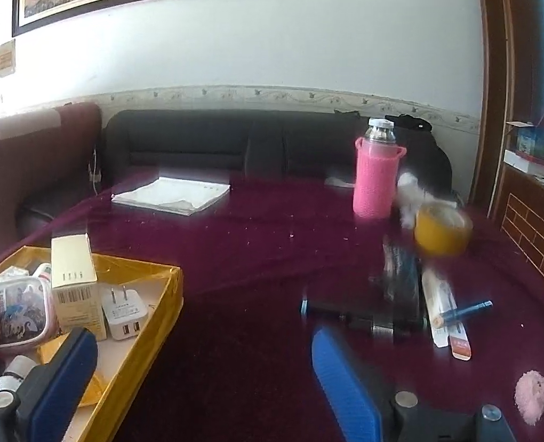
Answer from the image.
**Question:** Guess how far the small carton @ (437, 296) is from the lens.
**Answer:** The camera is 36.3 cm from the small carton @ (437, 296).

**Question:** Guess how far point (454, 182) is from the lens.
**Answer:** The camera is 172.2 cm from point (454, 182).

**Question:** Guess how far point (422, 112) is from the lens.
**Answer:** The camera is 164.4 cm from point (422, 112).

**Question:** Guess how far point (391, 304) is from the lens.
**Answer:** The camera is 36.0 cm from point (391, 304).

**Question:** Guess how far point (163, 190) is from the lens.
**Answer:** The camera is 65.6 cm from point (163, 190).

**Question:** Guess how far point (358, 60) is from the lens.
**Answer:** The camera is 158.4 cm from point (358, 60).

